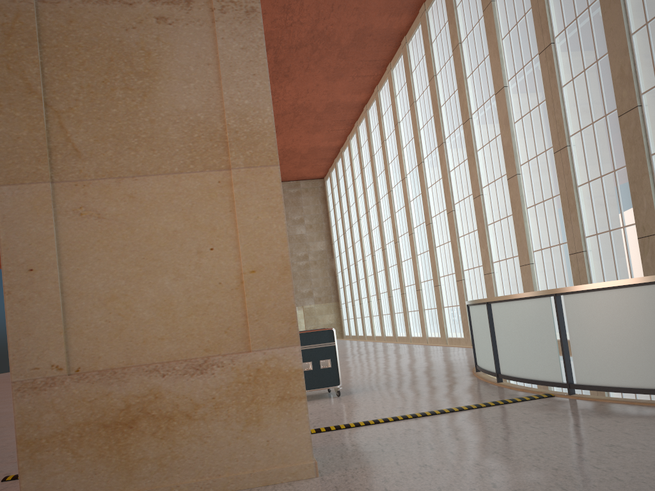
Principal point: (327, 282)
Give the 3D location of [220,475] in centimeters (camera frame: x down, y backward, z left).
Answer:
(207, -608, 115)

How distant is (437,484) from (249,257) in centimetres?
308

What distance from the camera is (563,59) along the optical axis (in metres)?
18.4

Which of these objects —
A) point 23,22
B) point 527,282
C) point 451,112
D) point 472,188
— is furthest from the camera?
point 451,112

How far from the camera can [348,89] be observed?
39.0 m

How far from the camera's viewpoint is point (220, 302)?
6272 millimetres

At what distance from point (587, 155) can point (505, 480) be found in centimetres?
1524

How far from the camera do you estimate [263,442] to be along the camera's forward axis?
619cm

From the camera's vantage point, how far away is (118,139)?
20.5 ft

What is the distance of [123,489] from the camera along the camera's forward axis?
233 inches

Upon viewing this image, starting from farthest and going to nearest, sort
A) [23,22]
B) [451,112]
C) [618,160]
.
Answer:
[451,112]
[618,160]
[23,22]

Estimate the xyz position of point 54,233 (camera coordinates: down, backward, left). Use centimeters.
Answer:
(-53, -604, 291)

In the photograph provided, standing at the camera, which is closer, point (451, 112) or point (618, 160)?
point (618, 160)

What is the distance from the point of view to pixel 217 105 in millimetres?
6464

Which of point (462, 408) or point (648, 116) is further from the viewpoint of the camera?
point (648, 116)

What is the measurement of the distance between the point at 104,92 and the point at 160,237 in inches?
68.3

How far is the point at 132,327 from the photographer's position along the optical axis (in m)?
6.10

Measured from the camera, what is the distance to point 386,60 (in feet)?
115

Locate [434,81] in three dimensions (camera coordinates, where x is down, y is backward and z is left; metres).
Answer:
(-10.26, -28.88, -5.43)

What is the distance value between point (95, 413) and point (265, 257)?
2.44 metres

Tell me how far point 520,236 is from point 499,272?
276cm

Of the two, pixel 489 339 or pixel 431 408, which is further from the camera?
pixel 489 339

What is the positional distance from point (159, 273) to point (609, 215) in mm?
15151
